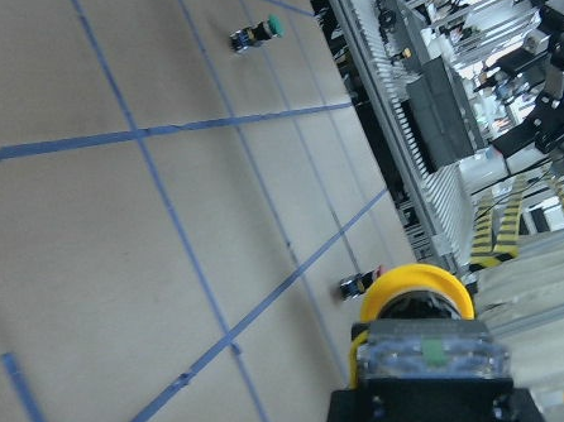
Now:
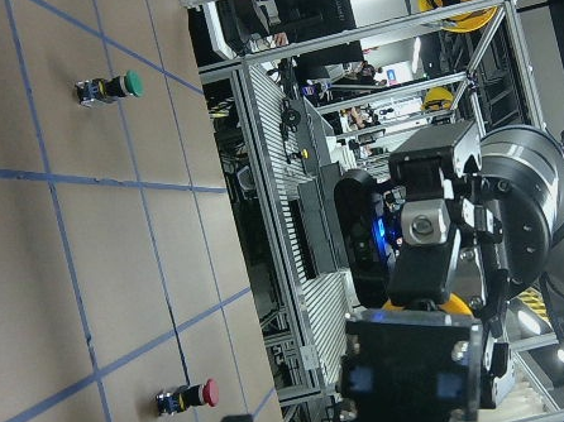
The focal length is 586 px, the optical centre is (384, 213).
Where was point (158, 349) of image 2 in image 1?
[333, 247]
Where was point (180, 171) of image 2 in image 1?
[315, 94]
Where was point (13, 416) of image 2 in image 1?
[259, 304]
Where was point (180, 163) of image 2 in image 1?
[313, 87]
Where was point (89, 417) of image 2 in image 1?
[302, 302]
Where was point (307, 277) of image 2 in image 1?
[428, 171]
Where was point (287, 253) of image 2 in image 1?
[407, 152]
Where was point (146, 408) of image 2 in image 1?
[335, 294]
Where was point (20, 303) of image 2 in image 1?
[243, 223]
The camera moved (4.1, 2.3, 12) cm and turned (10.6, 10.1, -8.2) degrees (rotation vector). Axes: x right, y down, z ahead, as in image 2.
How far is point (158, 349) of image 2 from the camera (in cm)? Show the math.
In image 1: (333, 247)
Lens distortion: small
With the camera's turn undone = (333, 247) rotated by (-10.6, -10.1, 8.2) degrees = (211, 345)
Disparity in x = 211 - 158 = 53 px
Pixels from centre = 211 - 384 = -173 px
Depth = (focal length · move right - pixels from centre · move ahead) / disparity = (586 · 4.1 - (-173) · 12) / 53 = (2402.6 - (-2076)) / 53 = 4478.6 / 53 = 84.5 cm
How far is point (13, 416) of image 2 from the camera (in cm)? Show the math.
In image 1: (259, 304)
Lens distortion: small
With the camera's turn undone = (259, 304) rotated by (-10.6, -10.1, 8.2) degrees = (115, 399)
Disparity in x = 115 - 13 = 102 px
Pixels from centre = 115 - 384 = -269 px
Depth = (focal length · move right - pixels from centre · move ahead) / disparity = (586 · 4.1 - (-269) · 12) / 102 = (2402.6 - (-3228)) / 102 = 5630.6 / 102 = 55.2 cm
